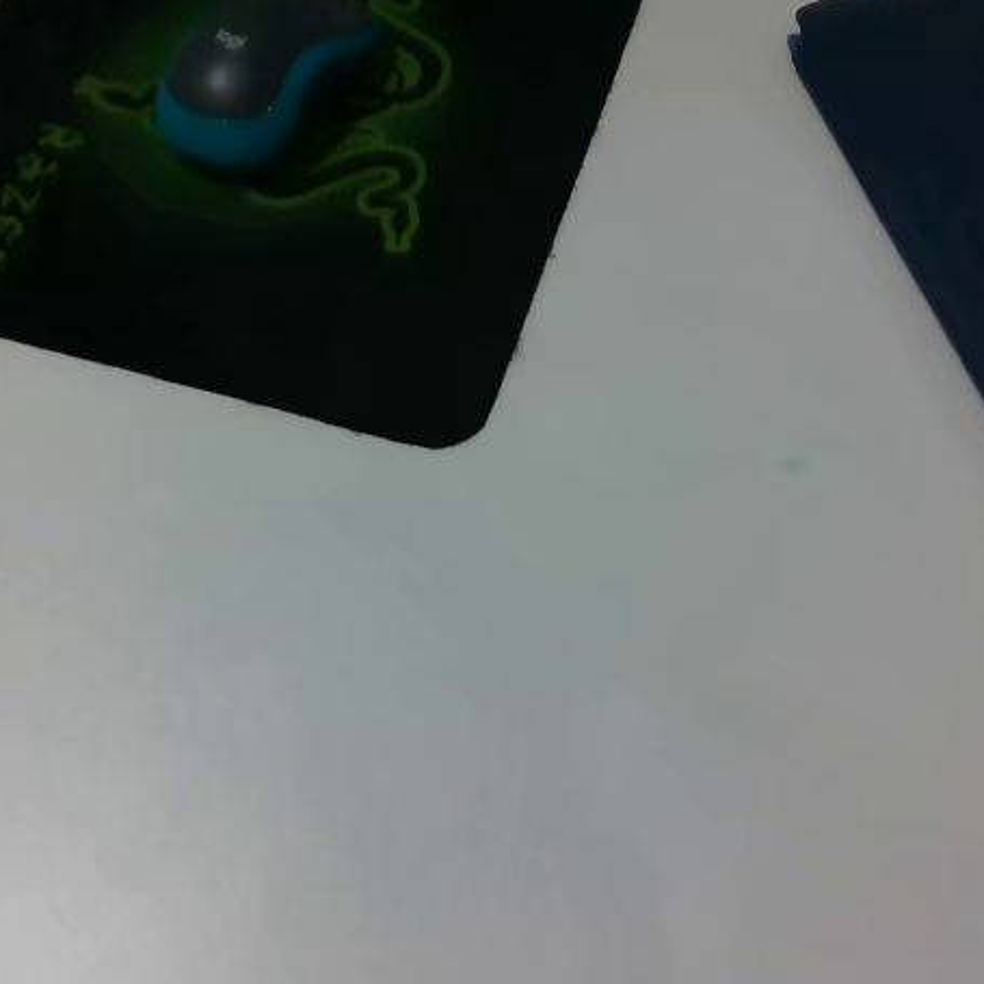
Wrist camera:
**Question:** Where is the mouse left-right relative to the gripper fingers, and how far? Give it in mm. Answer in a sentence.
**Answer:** The off-center distance of the mouse from the gripper centerline is 67 millimeters to the left.

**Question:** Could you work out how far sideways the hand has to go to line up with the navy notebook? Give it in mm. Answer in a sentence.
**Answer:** The side offset from the fingertips to the navy notebook works out to 179 millimeters to the right.

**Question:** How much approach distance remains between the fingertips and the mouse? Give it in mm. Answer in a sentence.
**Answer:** Projected onto the approach axis, the distance from the fingertips to the mouse comes to 371 millimeters.

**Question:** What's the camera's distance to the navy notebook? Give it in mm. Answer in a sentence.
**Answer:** The navy notebook lies at roughly 460 millimeters from the camera.

